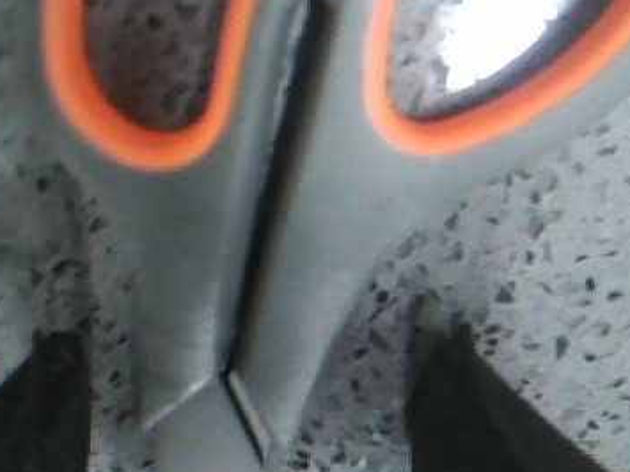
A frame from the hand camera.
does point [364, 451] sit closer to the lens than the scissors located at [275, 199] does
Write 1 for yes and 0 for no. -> 0
